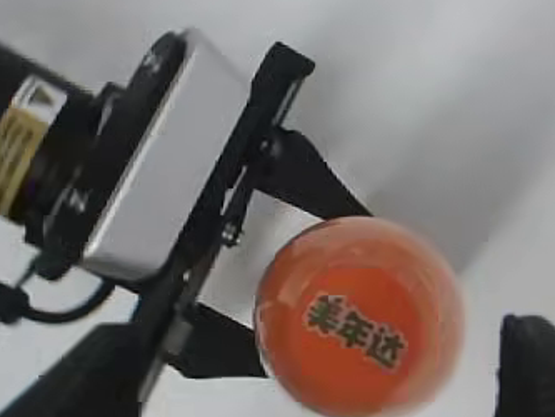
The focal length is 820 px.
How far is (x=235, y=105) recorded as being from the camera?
24.4 centimetres

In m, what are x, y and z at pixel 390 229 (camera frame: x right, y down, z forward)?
(0.034, 0.006, 0.240)

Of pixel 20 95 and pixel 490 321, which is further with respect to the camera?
pixel 490 321

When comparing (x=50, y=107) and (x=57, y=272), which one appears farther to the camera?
(x=50, y=107)

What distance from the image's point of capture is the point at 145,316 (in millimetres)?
303

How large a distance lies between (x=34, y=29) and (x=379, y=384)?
33.8cm

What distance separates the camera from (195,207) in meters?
0.292

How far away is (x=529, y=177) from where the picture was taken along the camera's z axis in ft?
1.320

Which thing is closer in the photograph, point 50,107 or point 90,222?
point 90,222

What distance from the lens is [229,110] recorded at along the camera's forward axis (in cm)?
24.3

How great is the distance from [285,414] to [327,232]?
0.653 ft

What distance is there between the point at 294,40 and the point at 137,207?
0.217 m

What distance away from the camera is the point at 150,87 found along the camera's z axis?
23.8 cm

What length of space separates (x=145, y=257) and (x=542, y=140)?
24.4cm

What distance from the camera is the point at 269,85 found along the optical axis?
31.7 cm

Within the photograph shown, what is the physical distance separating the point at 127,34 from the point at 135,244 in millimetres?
231

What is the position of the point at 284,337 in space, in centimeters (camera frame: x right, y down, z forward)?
(0.2, 2.9, 18.2)

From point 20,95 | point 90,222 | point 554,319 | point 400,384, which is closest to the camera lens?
point 400,384

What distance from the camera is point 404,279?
0.177 metres

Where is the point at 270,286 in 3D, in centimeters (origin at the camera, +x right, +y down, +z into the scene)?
(-0.2, 2.1, 22.4)

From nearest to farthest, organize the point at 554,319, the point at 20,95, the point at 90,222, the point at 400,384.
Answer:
the point at 400,384 < the point at 90,222 < the point at 20,95 < the point at 554,319

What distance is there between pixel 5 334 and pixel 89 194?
223 mm

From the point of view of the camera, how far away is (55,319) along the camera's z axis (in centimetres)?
32.1
